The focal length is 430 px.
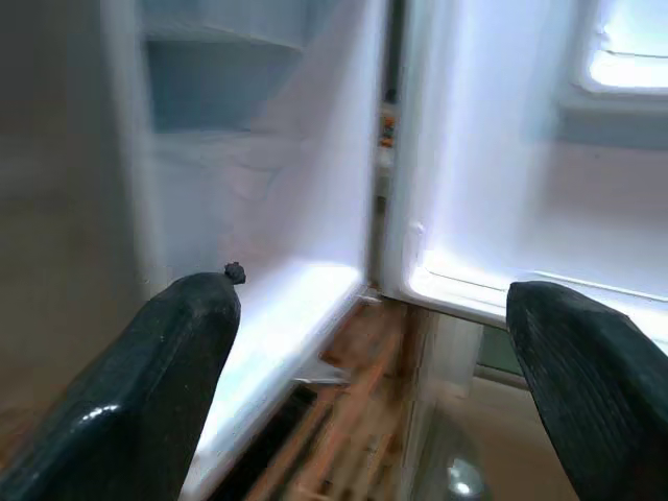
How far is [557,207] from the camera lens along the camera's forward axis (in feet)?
1.520

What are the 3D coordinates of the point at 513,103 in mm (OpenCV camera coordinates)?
(186, -154, 446)

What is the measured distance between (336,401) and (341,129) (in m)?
0.317

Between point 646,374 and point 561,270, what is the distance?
0.476m

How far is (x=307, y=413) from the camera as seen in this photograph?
16.10 inches

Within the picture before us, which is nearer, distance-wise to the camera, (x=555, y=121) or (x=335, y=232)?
(x=555, y=121)

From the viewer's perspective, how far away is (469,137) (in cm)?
47.5

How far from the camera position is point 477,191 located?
19.39 inches

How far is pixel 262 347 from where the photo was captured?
0.435 m

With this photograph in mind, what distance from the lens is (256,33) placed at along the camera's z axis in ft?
1.354

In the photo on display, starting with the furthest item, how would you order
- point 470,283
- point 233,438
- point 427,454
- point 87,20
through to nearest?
point 427,454, point 470,283, point 233,438, point 87,20

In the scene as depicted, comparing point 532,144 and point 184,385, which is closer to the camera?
point 184,385

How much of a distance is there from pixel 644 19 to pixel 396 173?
0.881ft

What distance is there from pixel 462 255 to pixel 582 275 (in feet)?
0.438

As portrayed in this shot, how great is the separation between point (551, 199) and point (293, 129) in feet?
1.046

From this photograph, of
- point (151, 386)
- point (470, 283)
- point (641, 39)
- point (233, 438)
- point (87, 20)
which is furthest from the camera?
point (470, 283)

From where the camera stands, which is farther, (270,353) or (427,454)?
(427,454)

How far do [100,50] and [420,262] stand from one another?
0.422 metres

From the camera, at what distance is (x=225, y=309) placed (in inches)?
3.45

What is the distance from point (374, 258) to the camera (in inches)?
22.55

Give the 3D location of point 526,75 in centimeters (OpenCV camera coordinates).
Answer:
(19.4, -17.8, 43.1)

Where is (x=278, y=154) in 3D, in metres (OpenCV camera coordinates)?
(-0.079, -0.126, 0.564)

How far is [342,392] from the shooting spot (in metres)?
0.440
